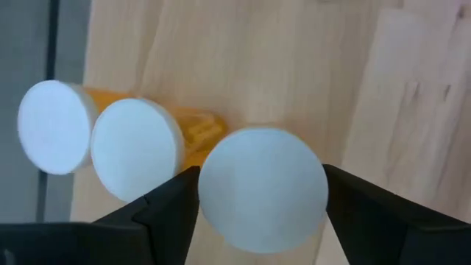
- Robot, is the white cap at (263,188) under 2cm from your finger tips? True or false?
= false
